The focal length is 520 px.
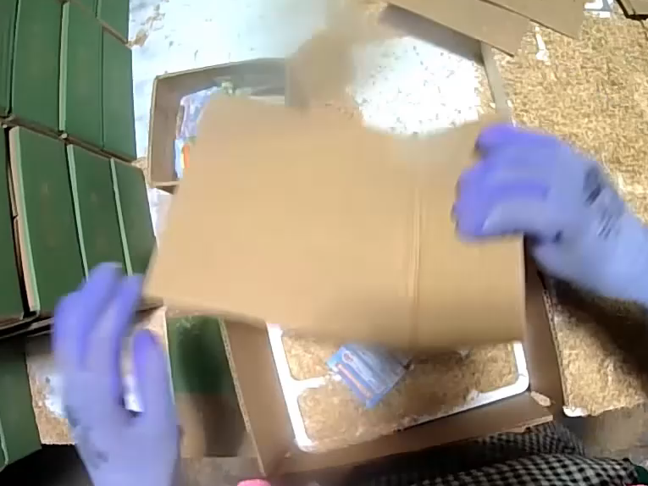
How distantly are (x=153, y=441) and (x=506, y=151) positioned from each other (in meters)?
0.282

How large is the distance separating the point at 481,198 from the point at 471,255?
38mm

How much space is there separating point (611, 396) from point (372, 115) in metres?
0.450

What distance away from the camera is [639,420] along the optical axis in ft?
4.160

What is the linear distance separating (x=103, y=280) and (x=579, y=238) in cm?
28.6

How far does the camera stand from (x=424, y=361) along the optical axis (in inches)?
19.17

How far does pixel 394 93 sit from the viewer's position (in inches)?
25.90

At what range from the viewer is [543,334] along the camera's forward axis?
0.539 meters

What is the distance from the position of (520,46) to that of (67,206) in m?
0.547

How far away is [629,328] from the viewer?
52.9cm

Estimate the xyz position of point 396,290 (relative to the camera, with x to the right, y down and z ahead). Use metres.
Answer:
(0.045, 0.029, 0.320)

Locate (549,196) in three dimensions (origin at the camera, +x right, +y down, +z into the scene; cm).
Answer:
(13.1, -3.1, 28.3)

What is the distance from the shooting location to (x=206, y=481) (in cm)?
145.2

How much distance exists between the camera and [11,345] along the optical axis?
664 mm

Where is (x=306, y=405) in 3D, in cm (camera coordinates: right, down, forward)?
(-1.6, 15.0, 46.7)

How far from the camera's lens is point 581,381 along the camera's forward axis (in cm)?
52.1

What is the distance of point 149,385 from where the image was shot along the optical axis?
28.5cm
